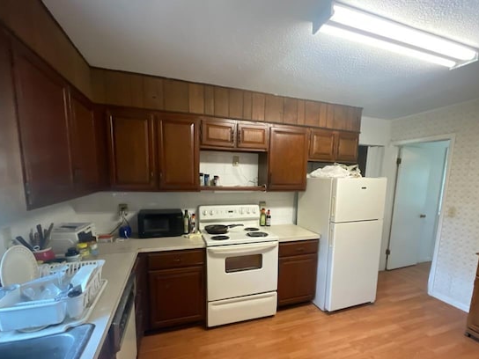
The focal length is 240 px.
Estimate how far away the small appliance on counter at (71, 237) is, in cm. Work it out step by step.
Endpoints: (50, 247), (92, 223)
True size ≈ 36.6 cm
Size in the image = sqrt((92 - 50)^2 + (247 - 223)^2) = 48 px
Depth = focal length * true size / size in the image = 240 * 36.6 / 48 = 183.0 cm
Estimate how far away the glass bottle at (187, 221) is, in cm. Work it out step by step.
Endpoints: (186, 209), (187, 234)
True size ≈ 27.6 cm
Size in the image = sqrt((187 - 186)^2 + (234 - 209)^2) = 25 px
Depth = focal length * true size / size in the image = 240 * 27.6 / 25 = 265.0 cm
